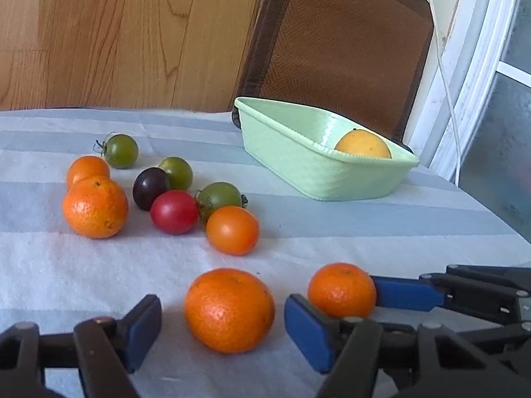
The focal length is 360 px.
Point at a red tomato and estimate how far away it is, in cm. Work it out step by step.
Pixel: (231, 228)
Endpoints: (206, 223), (258, 236)
Size in pixels = √((258 - 206)² + (236 - 223)²) = 54 px
Real size ≈ 3.2 cm
Depth = focal length · real size / size in pixels = 360 · 3.2 / 54 = 21.3 cm
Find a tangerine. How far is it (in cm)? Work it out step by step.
Pixel: (228, 305)
Endpoints: (191, 285), (266, 334)
Size in pixels = √((266 - 191)² + (334 - 285)²) = 90 px
Real size ≈ 3.9 cm
Depth = focal length · real size / size in pixels = 360 · 3.9 / 90 = 15.6 cm
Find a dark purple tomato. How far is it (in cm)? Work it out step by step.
Pixel: (151, 182)
Endpoints: (134, 202), (164, 171)
Size in pixels = √((164 - 134)² + (202 - 171)²) = 43 px
Real size ≈ 2.9 cm
Depth = focal length · real size / size in pixels = 360 · 2.9 / 43 = 24.3 cm
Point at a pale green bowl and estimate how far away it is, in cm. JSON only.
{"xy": [292, 139], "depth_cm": 30.4}
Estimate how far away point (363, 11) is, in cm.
46.8
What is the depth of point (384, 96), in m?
0.592
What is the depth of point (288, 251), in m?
0.238
